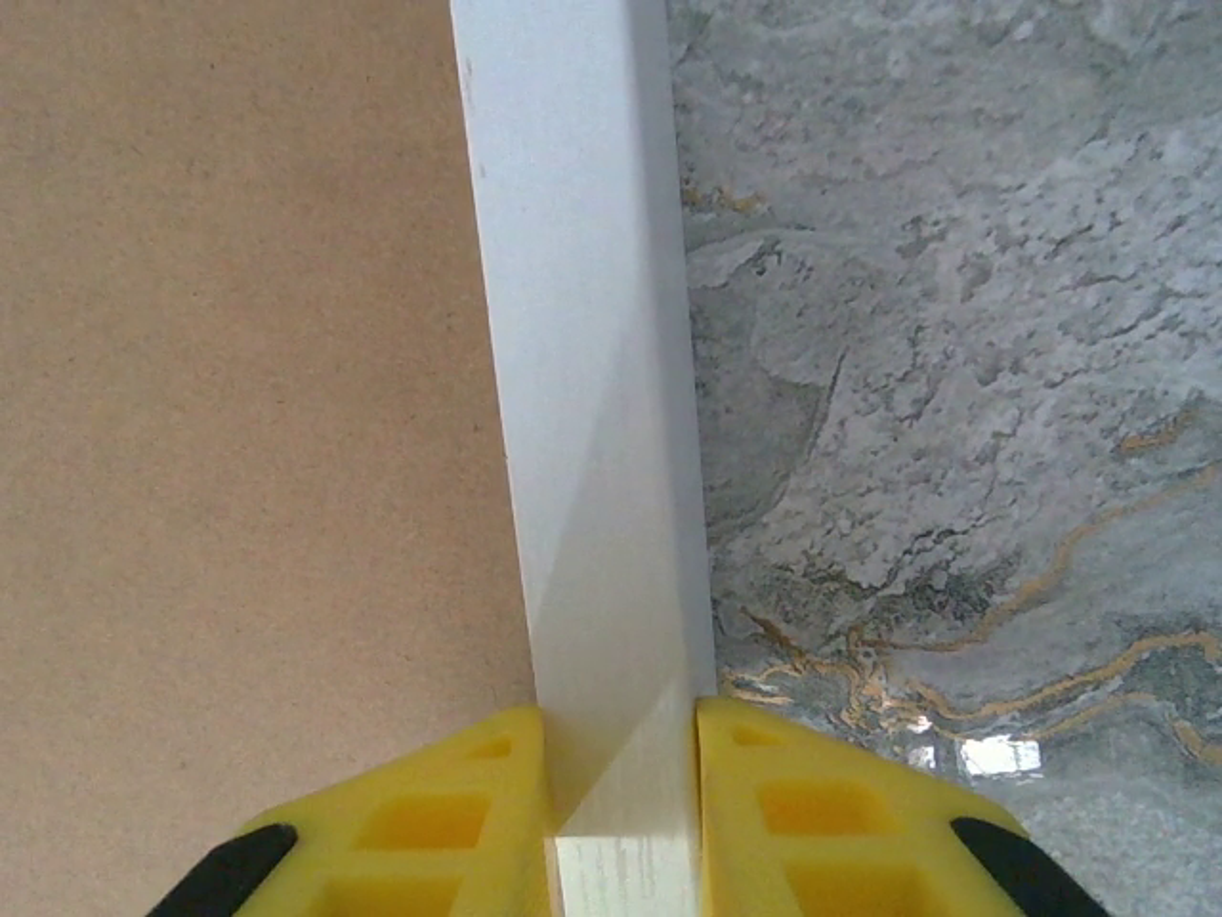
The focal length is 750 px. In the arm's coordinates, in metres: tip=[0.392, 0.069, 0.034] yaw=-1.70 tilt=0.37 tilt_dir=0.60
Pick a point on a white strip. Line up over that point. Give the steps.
White strip: at (566, 77)
Spot straight below the gripper: (621, 741)
Gap right in the image ≈ -0.003 m
Gap up in the image ≈ 0.076 m
Image right, in the arm's axes = (cos(yaw), sin(yaw)) = (cos(-1.70), sin(-1.70)) = (-0.129, -0.992)
Image up, in the arm's axes = (-sin(yaw), cos(yaw)) = (0.992, -0.129)
Move = gap right × image right + gap up × image up = -0.003 × (-0.129, -0.992) + 0.076 × (0.992, -0.129) = (0.076, -0.007) m
Target = tip + move = (0.392, 0.069) + (0.076, -0.007) = (0.468, 0.062) m
Distance to move = √(0.076² + (-0.007)²) = 0.076 m
Already lined up (within 0.02 m)? 0.076 ≥ 0.02, so no
